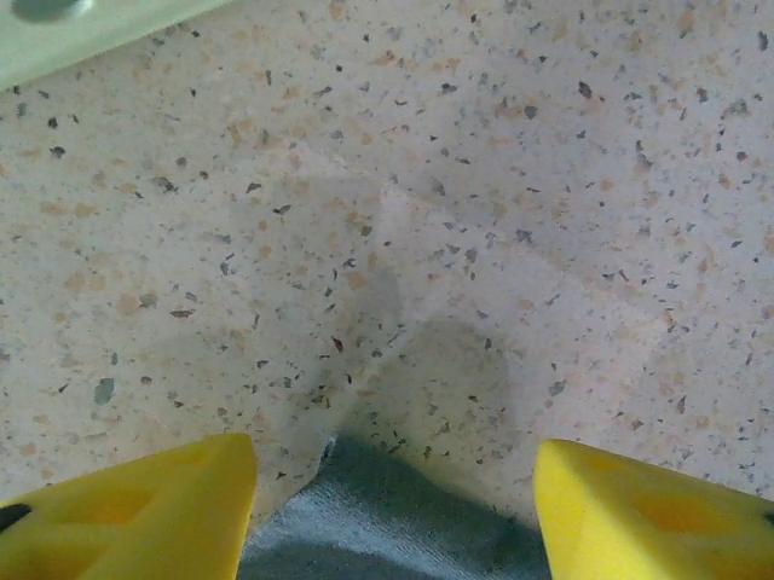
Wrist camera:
(1) Is the cloth seen at (369, 520) within 2 inches of the gripper's line of approach? True or false?
Solution: True.
(2) Depth reading at the cloth seen at (369, 520)?
Solution: That's 4.1 inches.
